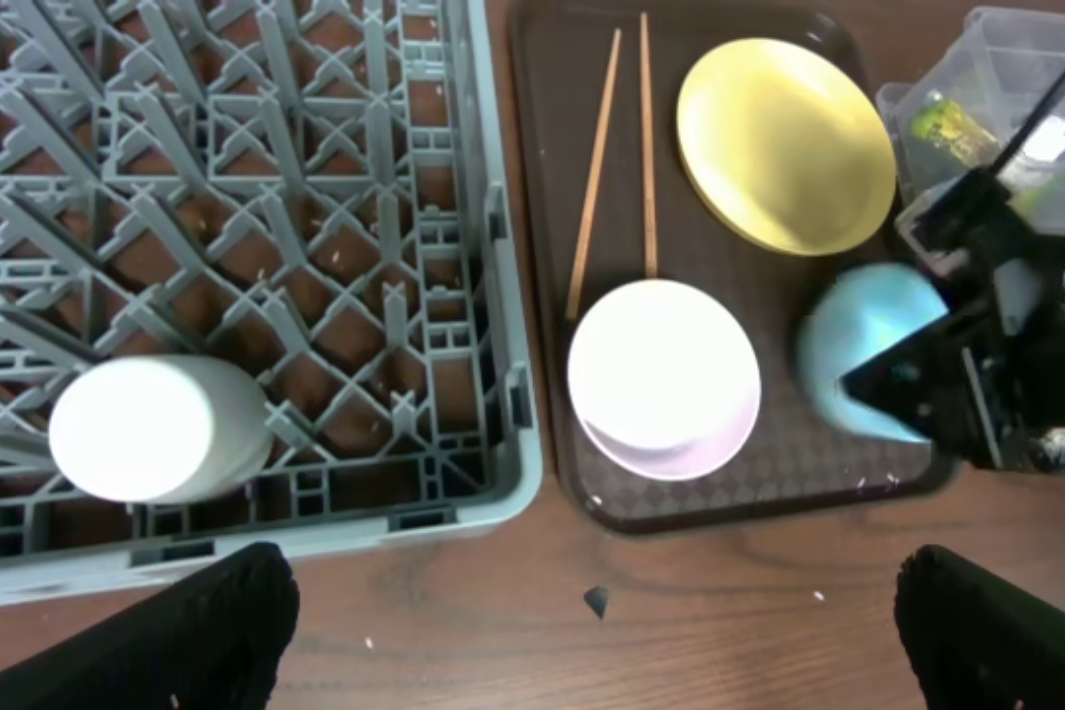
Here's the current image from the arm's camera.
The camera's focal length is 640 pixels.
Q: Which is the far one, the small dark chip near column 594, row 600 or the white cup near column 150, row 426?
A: The small dark chip is the more distant one.
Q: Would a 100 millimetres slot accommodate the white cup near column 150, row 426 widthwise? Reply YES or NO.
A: YES
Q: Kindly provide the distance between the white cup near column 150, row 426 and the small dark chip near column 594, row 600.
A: 24.8 centimetres or so.
